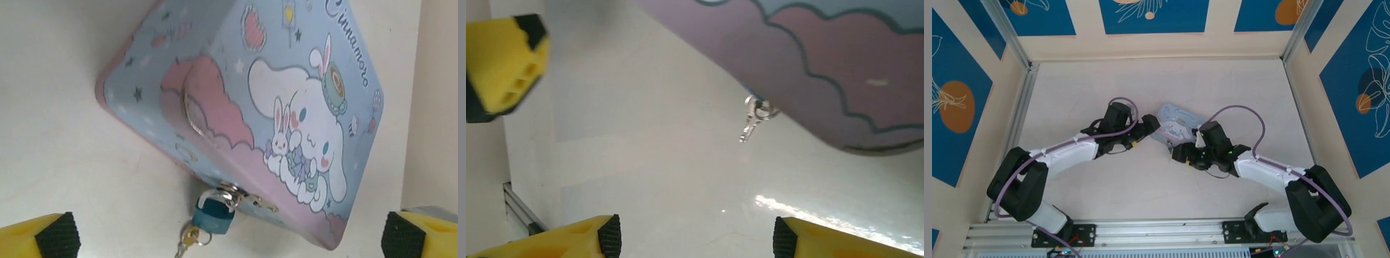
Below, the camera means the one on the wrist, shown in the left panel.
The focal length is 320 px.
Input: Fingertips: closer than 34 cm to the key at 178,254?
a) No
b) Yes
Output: b
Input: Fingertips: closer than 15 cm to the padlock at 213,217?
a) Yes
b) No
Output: a
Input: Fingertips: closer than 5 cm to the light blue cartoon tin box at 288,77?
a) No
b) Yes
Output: a
